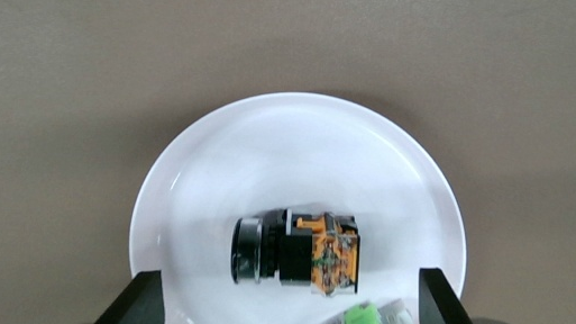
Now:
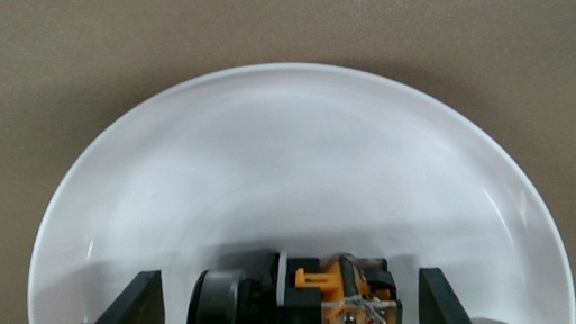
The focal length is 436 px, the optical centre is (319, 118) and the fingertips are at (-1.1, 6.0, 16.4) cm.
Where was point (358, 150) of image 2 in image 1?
[338, 146]
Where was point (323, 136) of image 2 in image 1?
[316, 137]
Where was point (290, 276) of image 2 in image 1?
[294, 222]
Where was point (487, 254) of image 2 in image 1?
[417, 214]
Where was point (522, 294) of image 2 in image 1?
[439, 239]
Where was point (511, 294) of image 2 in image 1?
[432, 239]
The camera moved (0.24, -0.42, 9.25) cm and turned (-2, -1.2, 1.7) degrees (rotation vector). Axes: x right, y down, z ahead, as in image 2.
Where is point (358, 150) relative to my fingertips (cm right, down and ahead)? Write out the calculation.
Same point in image 1: (338, 146)
Lens distortion: small
Without the rotation = (338, 146) rotated by (2, 1.2, -1.7) degrees = (348, 130)
Parallax in y = 130 - 150 = -20 px
Pixels from centre = 130 - 118 = 12 px
Depth = (focal length * move down - pixels from centre * move ahead) / parallax = (436 * (-0.42) - 12 * 9.25) / (-20) = (-183.12 - 111) / (-20) = -294.12 / (-20) = 14.7 cm
Right of the camera = (x - centre x) * depth / focal length = (358 - 319) * 14.7 / 436 = 1.3 cm
Down from the camera = (y - centre y) * depth / focal length = (150 - 118) * 14.7 / 436 = 1.1 cm
Offset = (right, down, depth) - fingertips = (1.3, 1.1, 14.7) - (-1.1, 6.0, 16.4) = (2.4, -4.9, -1.7) cm
Between the fingers? no
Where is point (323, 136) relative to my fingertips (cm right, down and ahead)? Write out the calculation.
Same point in image 1: (316, 137)
Lens distortion: small
Without the rotation = (316, 137) rotated by (2, 1.2, -1.7) degrees = (325, 122)
Parallax in y = 122 - 136 = -14 px
Pixels from centre = 122 - 118 = 4 px
Depth = (focal length * move down - pixels from centre * move ahead) / parallax = (436 * (-0.42) - 4 * 9.25) / (-14) = (-183.12 - 37) / (-14) = -220.12 / (-14) = 15.7 cm
Right of the camera = (x - centre x) * depth / focal length = (323 - 319) * 15.7 / 436 = 0.1 cm
Down from the camera = (y - centre y) * depth / focal length = (136 - 118) * 15.7 / 436 = 0.6 cm
Offset = (right, down, depth) - fingertips = (0.1, 0.6, 15.7) - (-1.1, 6.0, 16.4) = (1.2, -5.4, -0.7) cm
Between the fingers? no
